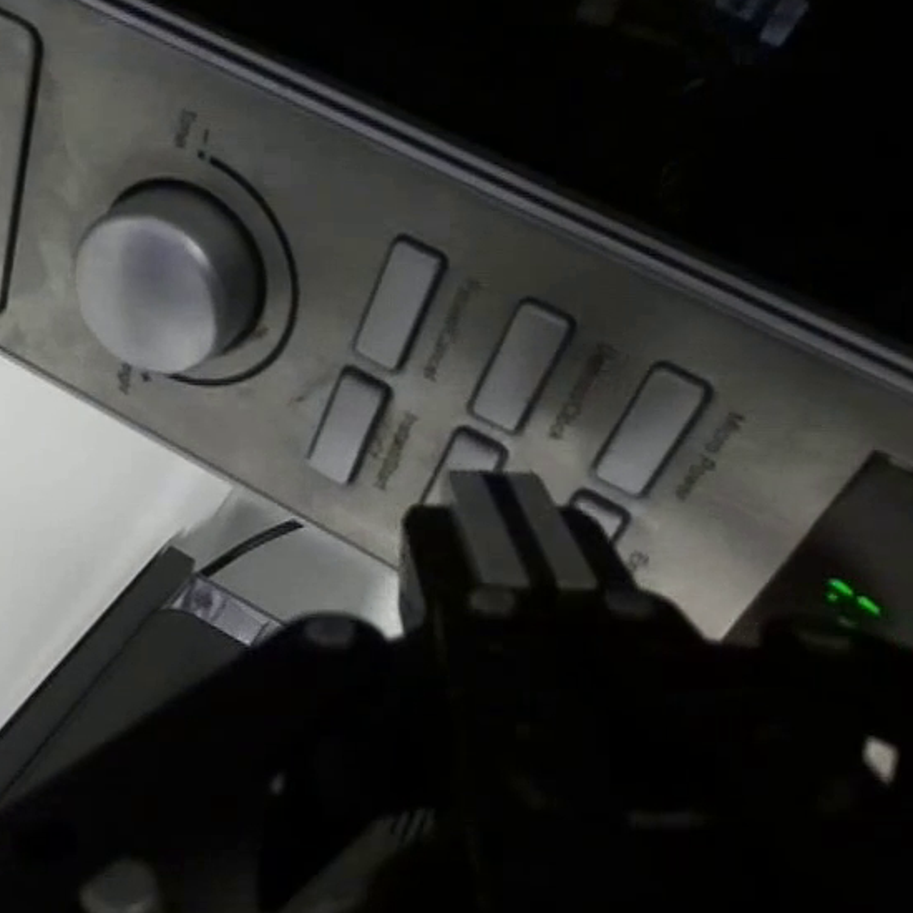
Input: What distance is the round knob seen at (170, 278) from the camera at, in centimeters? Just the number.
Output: 19.2
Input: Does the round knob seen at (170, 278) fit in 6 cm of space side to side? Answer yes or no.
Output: yes
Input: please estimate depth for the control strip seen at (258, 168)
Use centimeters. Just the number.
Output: 18.7
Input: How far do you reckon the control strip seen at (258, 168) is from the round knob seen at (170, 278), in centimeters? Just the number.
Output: 2.2
